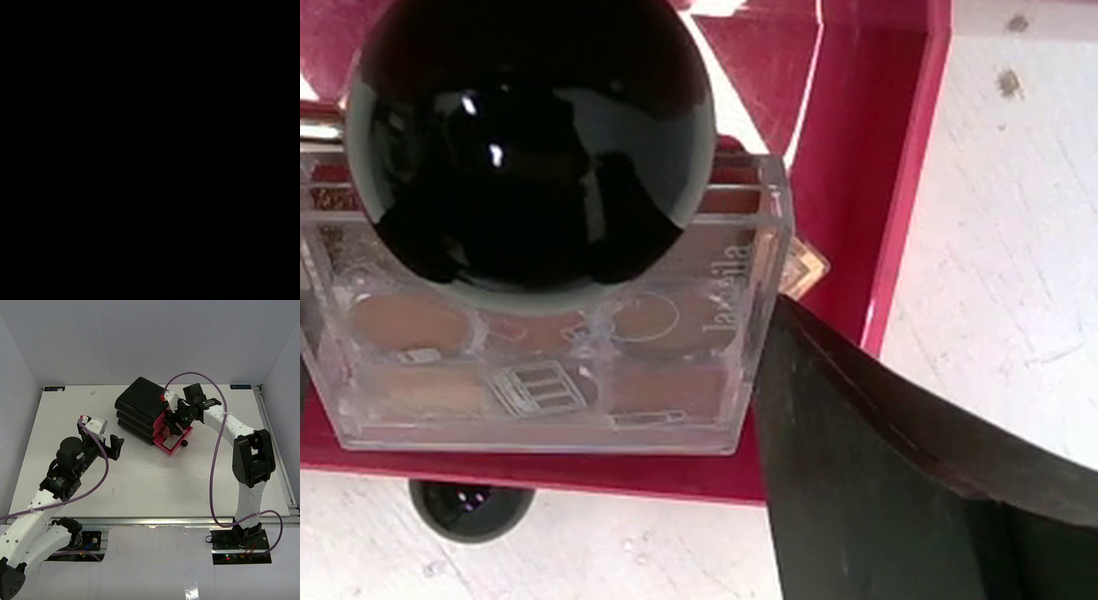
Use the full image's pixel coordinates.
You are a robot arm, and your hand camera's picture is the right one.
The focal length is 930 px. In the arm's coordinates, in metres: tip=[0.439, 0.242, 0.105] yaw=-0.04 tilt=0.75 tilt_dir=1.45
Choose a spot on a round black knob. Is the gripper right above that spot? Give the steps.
Round black knob: at (528, 126)
Going straight down, the gripper lands at: (531, 313)
Gap right in the image ≈ -0.003 m
Gap up in the image ≈ 0.034 m
Image right, in the arm's axes = (cos(yaw), sin(yaw)) = (cos(-0.04), sin(-0.04)) = (0.999, -0.040)
Image up, in the arm's axes = (-sin(yaw), cos(yaw)) = (0.040, 0.999)
Move = gap right × image right + gap up × image up = -0.003 × (0.999, -0.040) + 0.034 × (0.040, 0.999) = (-0.002, 0.034) m
Target = tip + move = (0.439, 0.242) + (-0.002, 0.034) = (0.437, 0.276) m
Distance to move = √((-0.002)² + 0.034²) = 0.034 m
Lined up (within 0.02 m)? 0.034 ≥ 0.02, so no
